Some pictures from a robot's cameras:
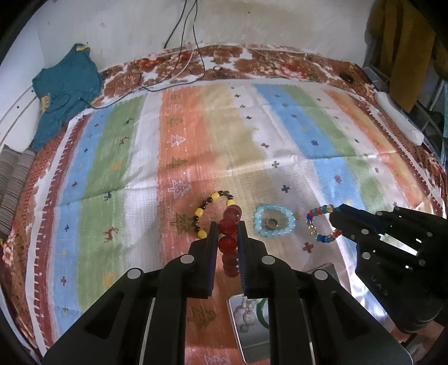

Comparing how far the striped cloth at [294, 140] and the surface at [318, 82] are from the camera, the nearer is the striped cloth at [294, 140].
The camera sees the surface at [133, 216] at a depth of 26.4 cm.
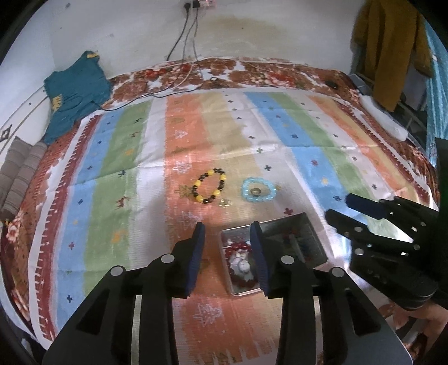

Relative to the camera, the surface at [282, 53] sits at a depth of 82.9 cm.
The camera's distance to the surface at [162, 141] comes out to 43.4 cm.
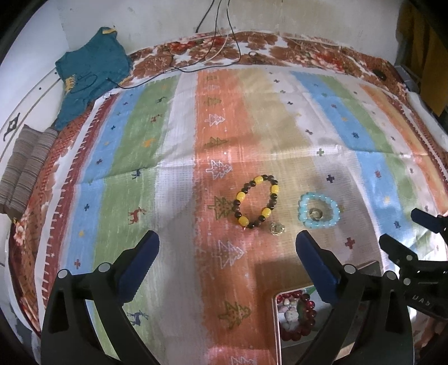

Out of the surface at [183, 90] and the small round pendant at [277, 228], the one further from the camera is the surface at [183, 90].
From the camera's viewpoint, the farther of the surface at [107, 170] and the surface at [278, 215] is the surface at [107, 170].
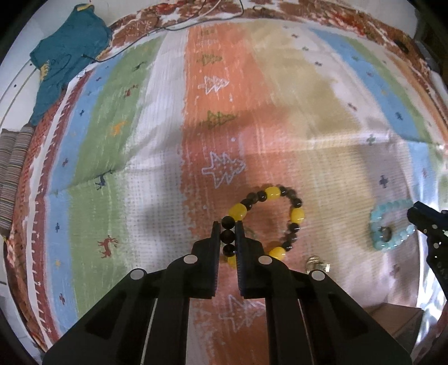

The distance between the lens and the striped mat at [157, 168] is 16.9 cm.
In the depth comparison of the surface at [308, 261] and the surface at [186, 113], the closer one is the surface at [308, 261].
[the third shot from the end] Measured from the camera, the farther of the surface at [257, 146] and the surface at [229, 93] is the surface at [229, 93].
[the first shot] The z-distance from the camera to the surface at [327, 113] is 48.6 cm.
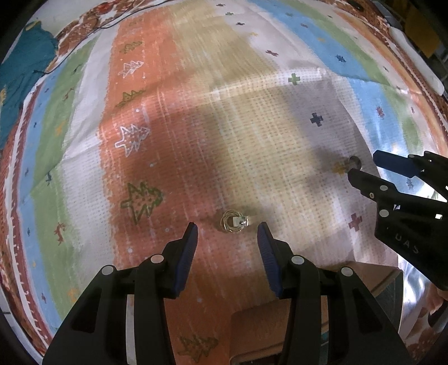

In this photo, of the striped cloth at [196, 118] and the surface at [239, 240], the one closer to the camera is the surface at [239, 240].
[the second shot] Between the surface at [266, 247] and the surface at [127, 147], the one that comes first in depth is the surface at [266, 247].
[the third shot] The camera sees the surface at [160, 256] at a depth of 20.8 cm.
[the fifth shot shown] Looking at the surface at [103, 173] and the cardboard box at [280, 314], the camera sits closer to the cardboard box at [280, 314].
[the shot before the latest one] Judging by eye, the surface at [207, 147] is 17.2 cm from the camera.
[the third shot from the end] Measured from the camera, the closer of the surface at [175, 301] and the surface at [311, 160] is the surface at [175, 301].
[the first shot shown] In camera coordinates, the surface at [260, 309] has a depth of 19.4 cm.
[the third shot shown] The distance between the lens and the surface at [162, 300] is 17.6 cm.
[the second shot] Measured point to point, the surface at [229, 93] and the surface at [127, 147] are 46.0 cm apart.
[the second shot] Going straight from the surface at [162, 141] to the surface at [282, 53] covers 98.4 cm.
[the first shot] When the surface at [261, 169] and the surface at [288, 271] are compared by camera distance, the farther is the surface at [261, 169].
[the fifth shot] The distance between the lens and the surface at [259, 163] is 15.0 cm.
